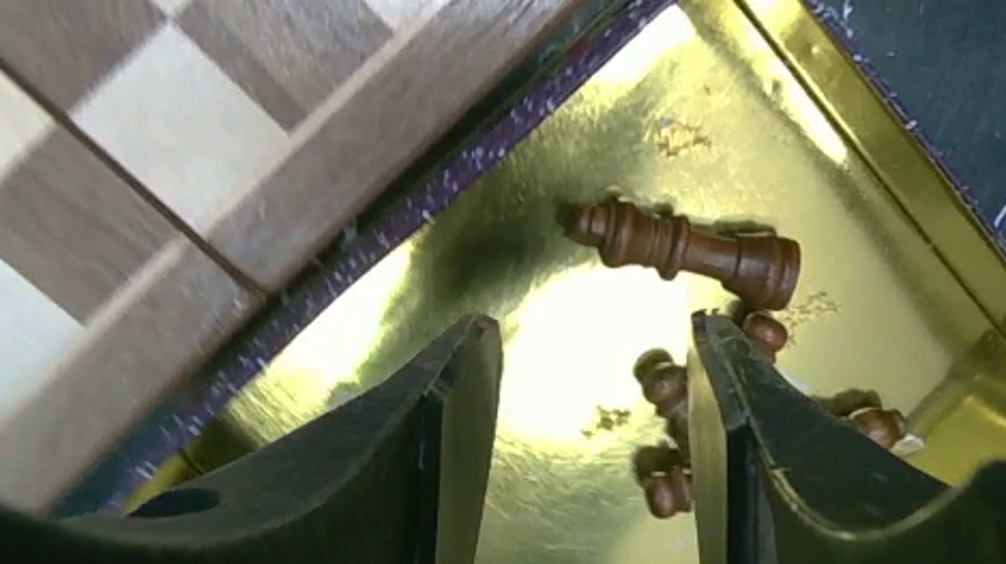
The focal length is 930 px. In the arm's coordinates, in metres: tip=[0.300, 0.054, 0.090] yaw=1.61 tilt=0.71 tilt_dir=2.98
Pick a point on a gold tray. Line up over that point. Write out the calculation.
Gold tray: pixel (726, 125)
Going straight down, the gripper lands at: (545, 239)
Error right in the image ≈ 0.044 m
Error up in the image ≈ 0.026 m
Image right, in the arm's axes = (cos(yaw), sin(yaw)) = (cos(1.61), sin(1.61)) = (-0.039, 0.999)
Image up, in the arm's axes = (-sin(yaw), cos(yaw)) = (-0.999, -0.039)
Move = error right × image right + error up × image up = 0.044 × (-0.039, 0.999) + 0.026 × (-0.999, -0.039) = (-0.028, 0.043) m
New position = tip + move = (0.300, 0.054) + (-0.028, 0.043) = (0.272, 0.097) m
Distance to move = √((-0.028)² + 0.043²) = 0.051 m
Lined up before the move (within 0.02 m)? 0.051 ≥ 0.02, so no
